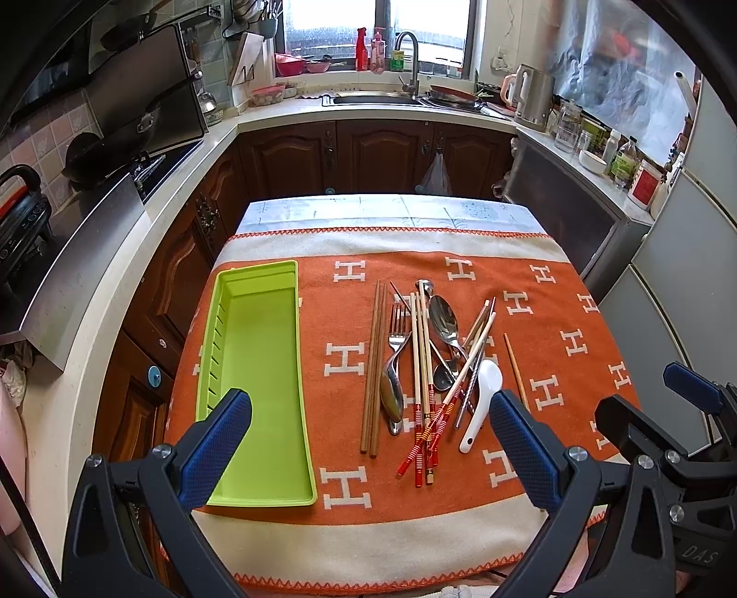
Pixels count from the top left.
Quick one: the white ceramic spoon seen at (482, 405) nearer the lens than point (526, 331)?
Yes.
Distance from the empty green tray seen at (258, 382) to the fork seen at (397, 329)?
186 millimetres.
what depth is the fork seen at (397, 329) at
364 millimetres.
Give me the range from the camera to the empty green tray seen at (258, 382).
313 millimetres.
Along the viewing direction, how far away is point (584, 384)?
308 millimetres.
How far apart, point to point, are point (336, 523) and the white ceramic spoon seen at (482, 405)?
200 millimetres.
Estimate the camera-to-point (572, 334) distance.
362 millimetres.
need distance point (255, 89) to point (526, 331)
1411 millimetres.
